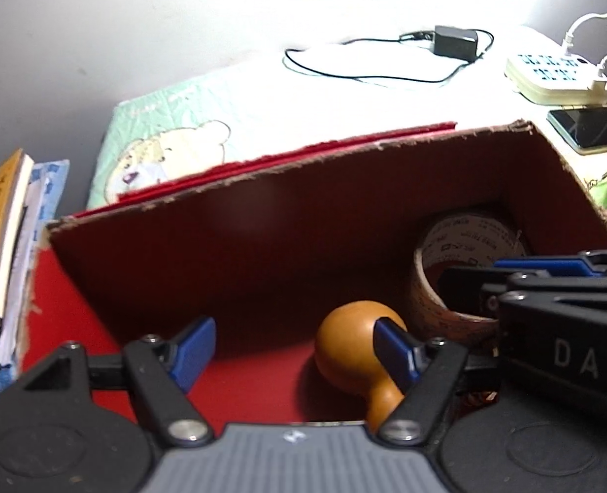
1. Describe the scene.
A black gripper with blue pads reaches over an open red box holding an orange gourd-shaped object and a roll of tape. Behind the box, a black adapter with a cable, a white power strip and a phone lie on a pale surface. A green item with a cartoon bear is also behind the box, and some books or papers stand at the left.
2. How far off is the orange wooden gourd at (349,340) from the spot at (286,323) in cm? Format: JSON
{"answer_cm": 7.6}
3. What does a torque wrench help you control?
It helps control how tightly a bolt or nut is fastened.
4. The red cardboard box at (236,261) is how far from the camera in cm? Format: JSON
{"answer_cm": 22.4}
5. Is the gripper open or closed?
The gripper is open.
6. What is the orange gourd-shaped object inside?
The red cardboard box
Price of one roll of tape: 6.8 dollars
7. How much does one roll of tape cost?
6.8 dollars
